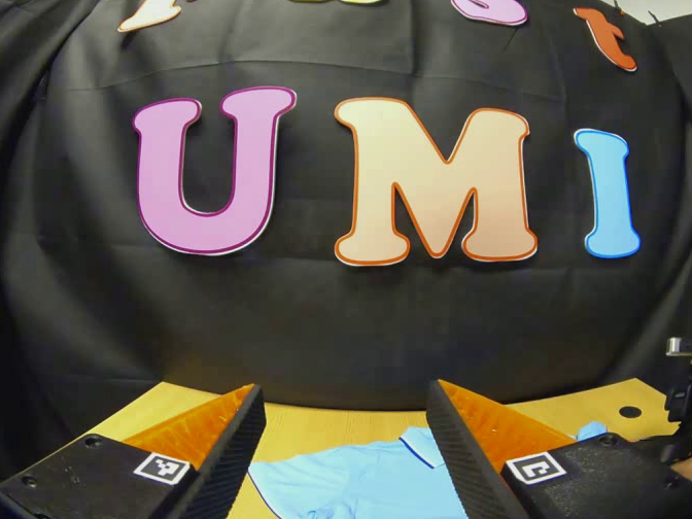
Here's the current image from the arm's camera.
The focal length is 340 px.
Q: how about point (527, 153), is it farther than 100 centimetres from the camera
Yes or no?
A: No
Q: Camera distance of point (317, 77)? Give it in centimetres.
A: 48.6 centimetres
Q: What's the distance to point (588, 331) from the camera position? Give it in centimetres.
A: 49.0 centimetres
